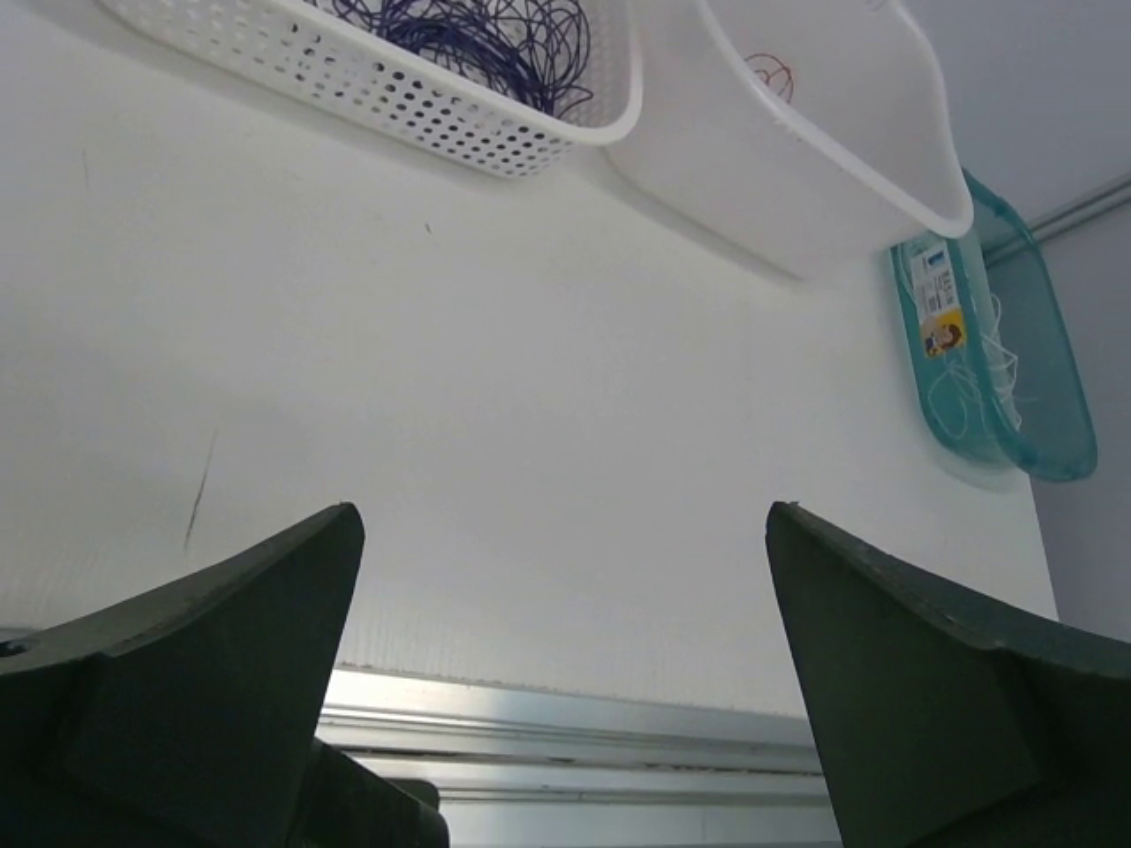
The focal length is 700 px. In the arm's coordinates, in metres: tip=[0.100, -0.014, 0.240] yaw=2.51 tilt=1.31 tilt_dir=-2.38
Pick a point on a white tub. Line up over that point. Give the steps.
White tub: pixel (796, 159)
Where the gripper would land: (303, 619)
Error right in the image ≈ 0.266 m
Error up in the image ≈ 0.319 m
Image right, in the arm's axes = (cos(yaw), sin(yaw)) = (cos(2.51), sin(2.51)) = (-0.807, 0.590)
Image up, in the arm's axes = (-sin(yaw), cos(yaw)) = (-0.590, -0.807)
Move = error right × image right + error up × image up = 0.266 × (-0.807, 0.590) + 0.319 × (-0.590, -0.807) = (-0.403, -0.100) m
Target = tip + move = (0.100, -0.014) + (-0.403, -0.100) = (-0.303, -0.114) m
Length of the move = √((-0.403)² + (-0.100)²) = 0.415 m
Already lined up (within 0.02 m)? 0.415 ≥ 0.02, so no
